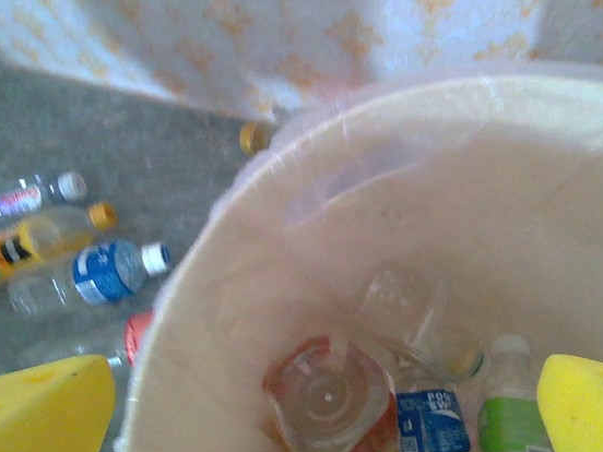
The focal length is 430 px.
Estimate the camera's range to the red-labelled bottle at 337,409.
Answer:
The camera is separated from the red-labelled bottle at 337,409 by 22 cm.
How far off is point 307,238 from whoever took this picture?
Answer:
The distance from the camera to point 307,238 is 23 cm.
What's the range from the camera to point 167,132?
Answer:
The camera sees point 167,132 at a depth of 61 cm.
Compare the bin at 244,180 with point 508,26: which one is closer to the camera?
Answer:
Of the bin at 244,180 and point 508,26, the lower depth value goes to the bin at 244,180.
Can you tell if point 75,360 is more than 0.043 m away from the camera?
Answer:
yes
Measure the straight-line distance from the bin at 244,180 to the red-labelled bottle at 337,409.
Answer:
The Euclidean distance from the bin at 244,180 to the red-labelled bottle at 337,409 measures 13 cm.
